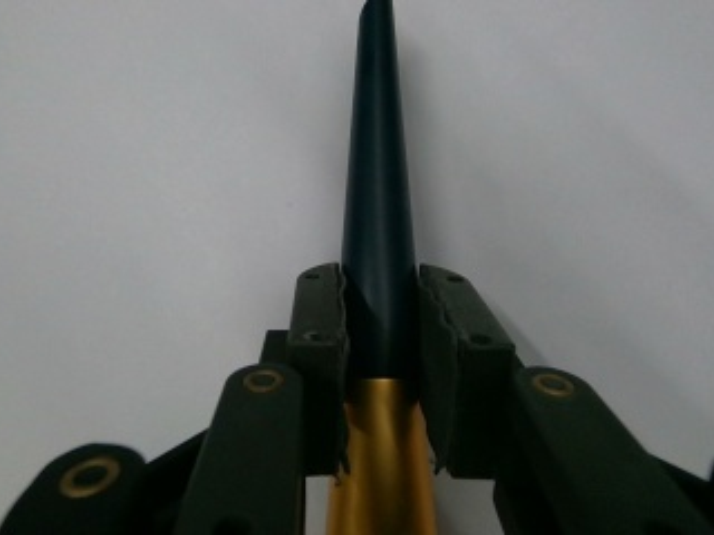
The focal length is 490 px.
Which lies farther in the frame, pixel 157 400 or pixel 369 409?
pixel 157 400

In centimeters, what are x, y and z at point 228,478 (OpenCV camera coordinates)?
(-1.3, 2.2, 4.9)

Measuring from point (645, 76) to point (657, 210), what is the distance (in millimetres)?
40

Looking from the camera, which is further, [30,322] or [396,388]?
[30,322]

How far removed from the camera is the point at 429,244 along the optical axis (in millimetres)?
126

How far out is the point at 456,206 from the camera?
12.9 cm

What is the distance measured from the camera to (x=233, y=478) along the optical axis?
0.162ft

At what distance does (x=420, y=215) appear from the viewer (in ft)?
0.42

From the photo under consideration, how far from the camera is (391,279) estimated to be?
88 millimetres

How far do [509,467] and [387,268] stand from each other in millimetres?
37

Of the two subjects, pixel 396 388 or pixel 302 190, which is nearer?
pixel 396 388

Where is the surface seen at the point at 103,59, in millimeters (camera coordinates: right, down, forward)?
(-81, -67, 149)

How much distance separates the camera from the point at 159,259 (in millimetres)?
129

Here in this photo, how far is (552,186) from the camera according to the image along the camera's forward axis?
0.13 meters

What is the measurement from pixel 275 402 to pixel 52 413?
0.299 ft

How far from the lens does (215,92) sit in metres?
0.14

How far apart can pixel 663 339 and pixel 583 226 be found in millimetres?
32
